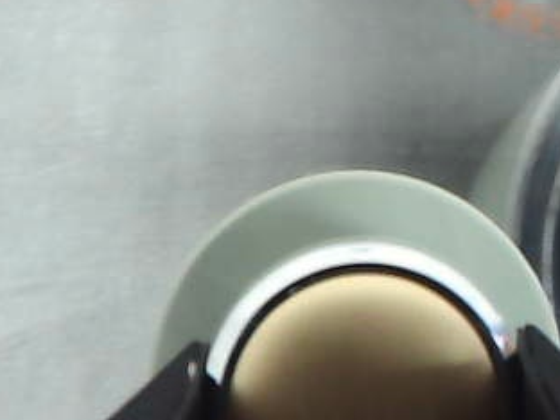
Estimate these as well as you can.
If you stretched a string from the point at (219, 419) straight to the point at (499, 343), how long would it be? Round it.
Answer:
~3 cm
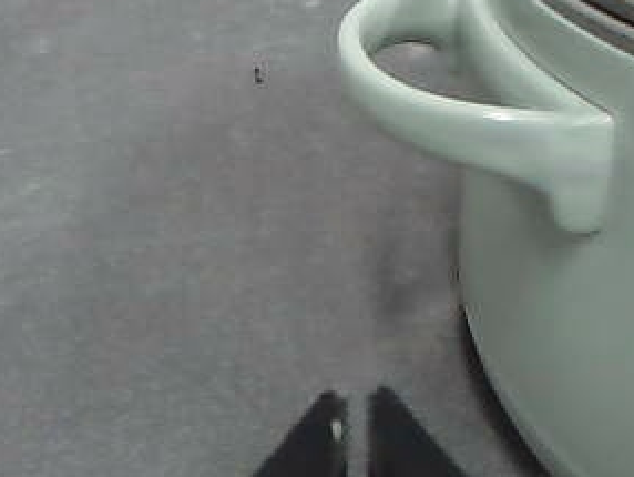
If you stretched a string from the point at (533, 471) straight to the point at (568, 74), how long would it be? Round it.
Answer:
~13 cm
